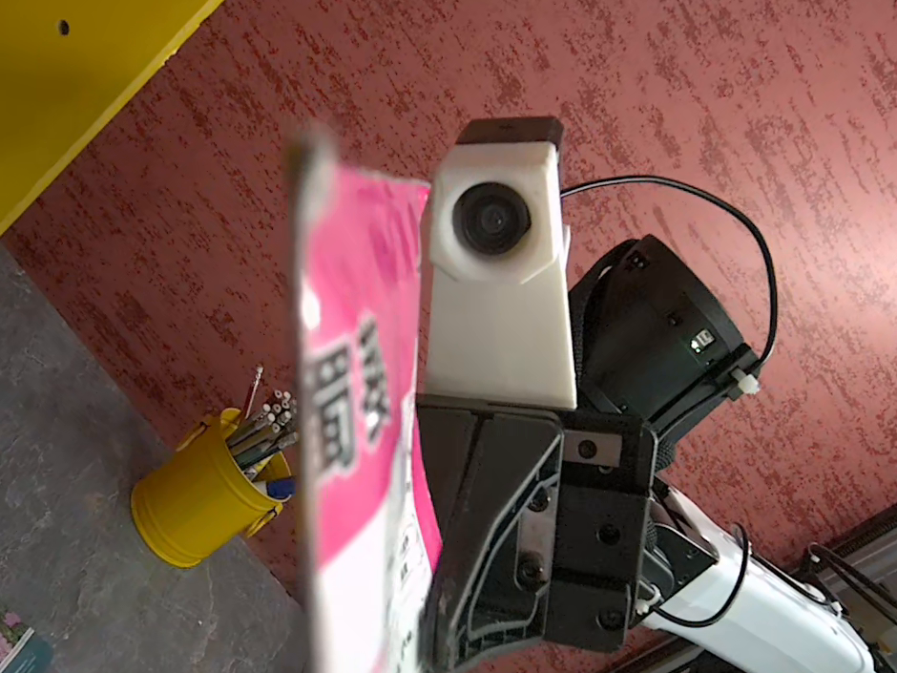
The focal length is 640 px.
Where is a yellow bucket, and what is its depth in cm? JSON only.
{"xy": [197, 503], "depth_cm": 55.7}
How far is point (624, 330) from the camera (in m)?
0.259
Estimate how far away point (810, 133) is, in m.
0.596
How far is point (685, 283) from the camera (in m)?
0.249
